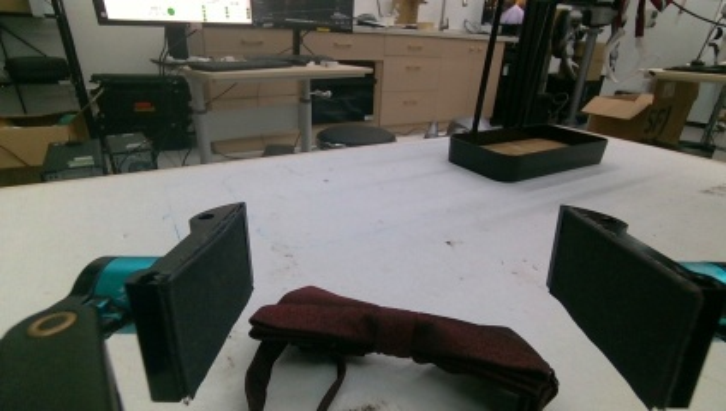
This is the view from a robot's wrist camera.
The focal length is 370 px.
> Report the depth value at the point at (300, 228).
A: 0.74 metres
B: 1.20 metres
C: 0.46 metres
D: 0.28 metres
D
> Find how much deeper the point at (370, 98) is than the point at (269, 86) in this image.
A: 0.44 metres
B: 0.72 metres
B
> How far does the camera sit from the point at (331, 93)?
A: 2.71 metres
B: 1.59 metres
A
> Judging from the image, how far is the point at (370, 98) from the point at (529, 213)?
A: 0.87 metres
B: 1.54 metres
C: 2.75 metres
C
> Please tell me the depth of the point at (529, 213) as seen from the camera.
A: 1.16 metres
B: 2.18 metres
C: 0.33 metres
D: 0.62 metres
C
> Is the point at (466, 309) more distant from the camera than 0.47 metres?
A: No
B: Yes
A
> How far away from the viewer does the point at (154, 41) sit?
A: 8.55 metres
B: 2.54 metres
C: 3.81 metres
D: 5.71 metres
B
